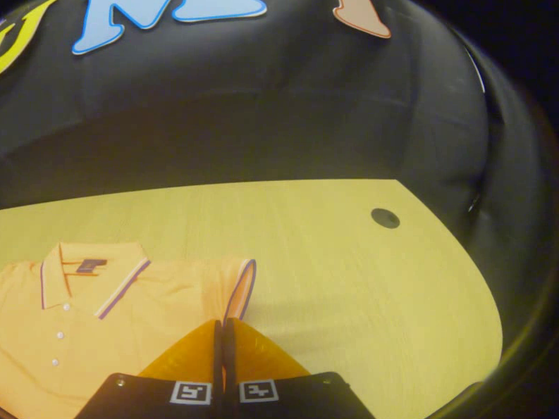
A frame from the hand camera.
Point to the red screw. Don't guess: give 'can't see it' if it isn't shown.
can't see it
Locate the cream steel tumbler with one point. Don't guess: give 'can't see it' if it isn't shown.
can't see it
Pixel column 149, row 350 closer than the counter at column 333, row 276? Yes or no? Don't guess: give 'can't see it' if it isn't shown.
yes
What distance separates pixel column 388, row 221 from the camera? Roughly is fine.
35 cm
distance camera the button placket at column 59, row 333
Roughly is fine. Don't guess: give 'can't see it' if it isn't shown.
11 cm
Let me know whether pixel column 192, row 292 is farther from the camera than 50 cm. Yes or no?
no
